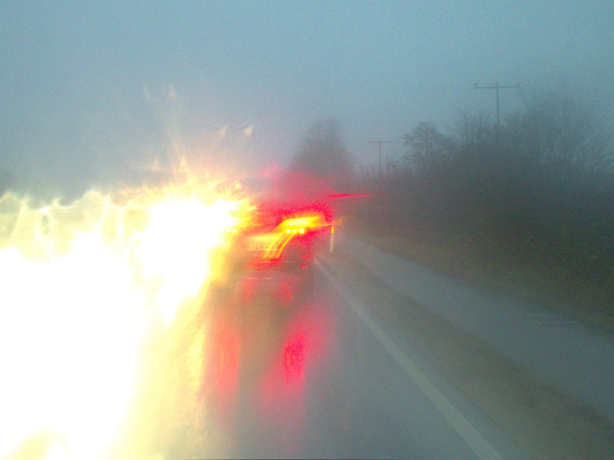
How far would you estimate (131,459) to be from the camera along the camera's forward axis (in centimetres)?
780

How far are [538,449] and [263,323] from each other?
494 inches

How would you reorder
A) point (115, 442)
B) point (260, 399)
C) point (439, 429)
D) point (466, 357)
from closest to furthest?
point (115, 442), point (439, 429), point (466, 357), point (260, 399)

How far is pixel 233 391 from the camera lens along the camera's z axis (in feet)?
69.3

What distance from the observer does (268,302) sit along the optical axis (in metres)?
21.2

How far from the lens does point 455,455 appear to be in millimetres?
8284

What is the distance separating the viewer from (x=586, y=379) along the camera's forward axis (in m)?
12.7

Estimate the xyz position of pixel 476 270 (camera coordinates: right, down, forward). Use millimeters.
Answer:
(4346, 1038, 33744)

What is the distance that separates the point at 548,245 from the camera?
3008 centimetres

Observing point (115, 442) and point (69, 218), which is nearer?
point (115, 442)

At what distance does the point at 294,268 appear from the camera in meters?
21.0

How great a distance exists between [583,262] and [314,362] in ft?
24.3

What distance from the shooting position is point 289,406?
21.1 m

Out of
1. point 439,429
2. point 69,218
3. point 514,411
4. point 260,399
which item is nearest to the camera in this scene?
point 439,429

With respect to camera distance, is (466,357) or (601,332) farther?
(601,332)

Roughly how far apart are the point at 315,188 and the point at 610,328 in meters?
5.28

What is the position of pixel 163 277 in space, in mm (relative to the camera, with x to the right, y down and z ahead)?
(-2296, 759, 20998)

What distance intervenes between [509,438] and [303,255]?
40.6ft

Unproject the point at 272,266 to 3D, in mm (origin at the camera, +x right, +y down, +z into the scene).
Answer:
(-556, 580, 21005)

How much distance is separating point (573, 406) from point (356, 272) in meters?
10.1

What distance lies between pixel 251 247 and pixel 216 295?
3.14ft

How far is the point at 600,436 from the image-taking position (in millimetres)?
9743

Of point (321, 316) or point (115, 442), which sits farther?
point (321, 316)
